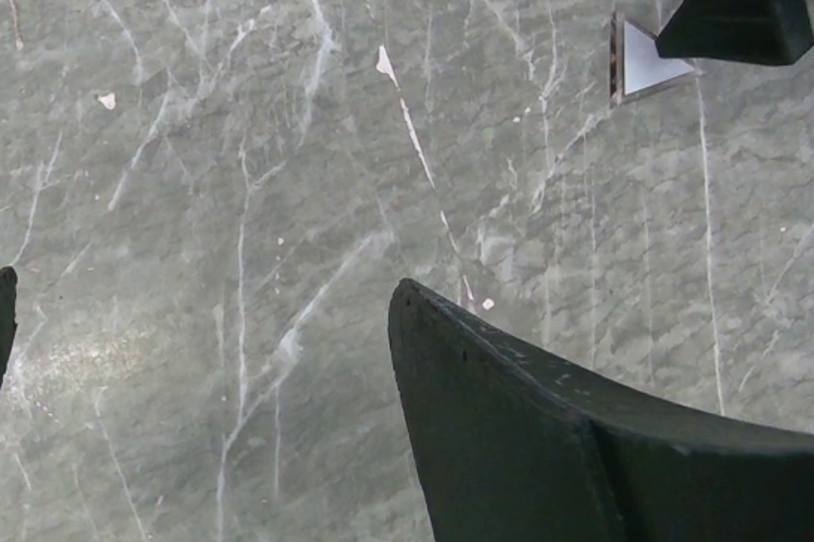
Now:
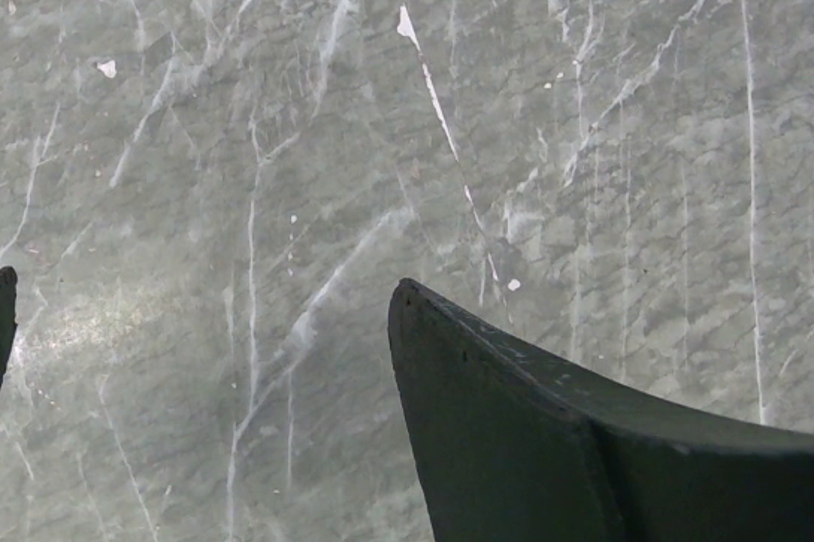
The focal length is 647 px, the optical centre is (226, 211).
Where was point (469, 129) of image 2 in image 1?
[444, 158]
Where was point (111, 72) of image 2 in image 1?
[110, 104]
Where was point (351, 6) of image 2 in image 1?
[334, 46]
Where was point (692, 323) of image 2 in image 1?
[655, 340]
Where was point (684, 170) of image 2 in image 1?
[644, 198]
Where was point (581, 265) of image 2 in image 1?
[551, 285]
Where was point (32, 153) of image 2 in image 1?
[35, 178]
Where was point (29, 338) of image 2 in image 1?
[29, 352]
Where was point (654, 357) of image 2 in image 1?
[621, 373]
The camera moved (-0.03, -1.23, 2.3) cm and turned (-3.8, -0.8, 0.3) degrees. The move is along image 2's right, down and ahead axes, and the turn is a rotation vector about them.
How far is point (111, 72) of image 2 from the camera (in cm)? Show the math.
In image 1: (110, 104)
Lens distortion: small
With the camera's turn undone = (110, 104) rotated by (3.8, 0.8, -0.3) degrees = (117, 60)
Parallax in y = 60 − 72 = -12 px
Pixels from centre = 60 − 211 = -151 px
Depth = (focal length × move down − pixels from centre × move ahead) / parallax = (647 × (-1.23) − (-151) × 2.3) / (-12) = (-795.81 − (-347.3)) / (-12) = -448.51 / (-12) = 37.4 cm
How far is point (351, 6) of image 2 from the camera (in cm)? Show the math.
In image 1: (334, 46)
Lens distortion: small
With the camera's turn undone = (334, 46) rotated by (3.8, 0.8, -0.3) degrees = (345, -2)
Parallax in y = -2 − 6 = -8 px, too small to triangulate
Depth ≈ 38.5 cm
